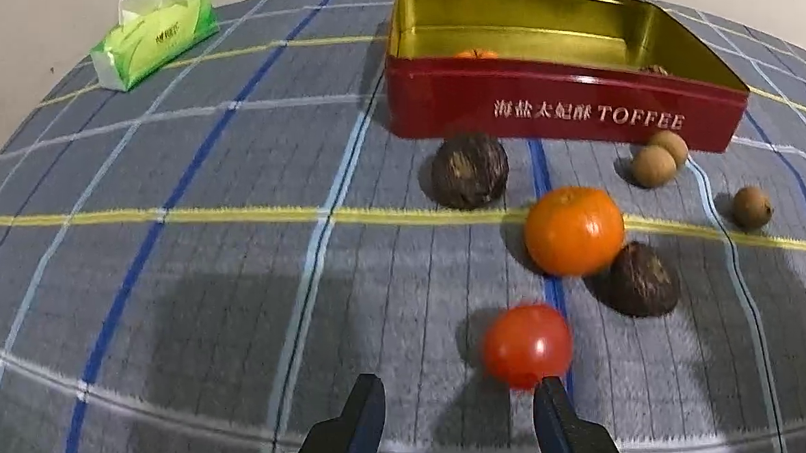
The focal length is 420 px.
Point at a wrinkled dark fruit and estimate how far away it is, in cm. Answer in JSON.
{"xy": [467, 164], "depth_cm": 19.0}
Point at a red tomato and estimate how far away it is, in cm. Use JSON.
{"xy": [528, 343], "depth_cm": 13.6}
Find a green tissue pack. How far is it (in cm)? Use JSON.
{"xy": [164, 22], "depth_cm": 29.8}
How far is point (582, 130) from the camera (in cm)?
23.3
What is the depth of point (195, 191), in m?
0.210
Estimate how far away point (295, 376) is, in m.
0.151
